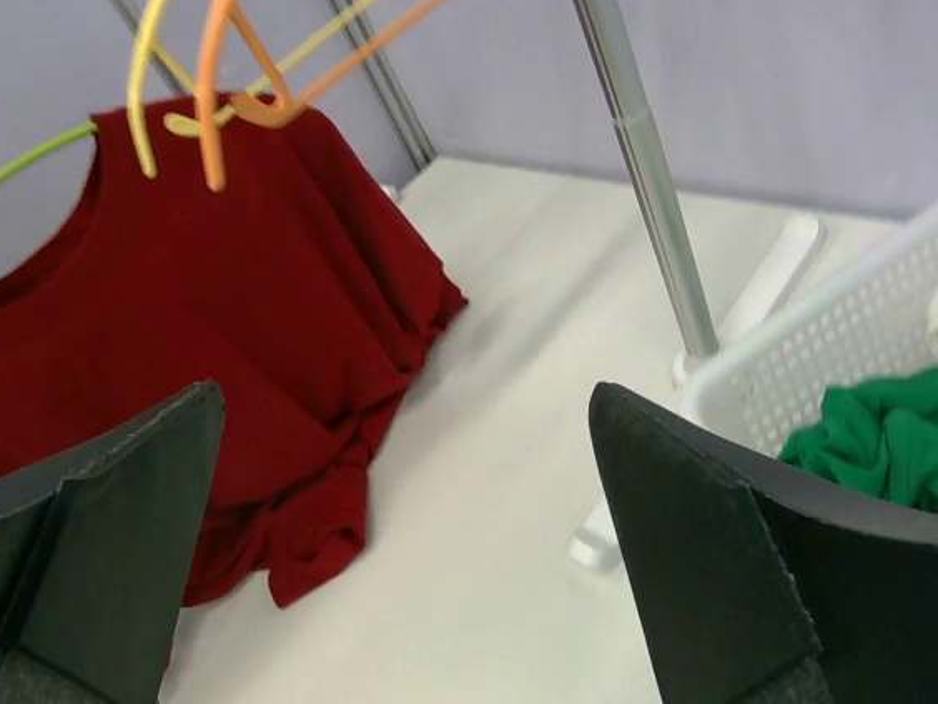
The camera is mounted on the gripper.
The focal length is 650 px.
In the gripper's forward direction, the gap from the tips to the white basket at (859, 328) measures nineteen centimetres.
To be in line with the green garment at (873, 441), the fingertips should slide twenty-five centimetres to the right.
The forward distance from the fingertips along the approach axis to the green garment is nine centimetres.
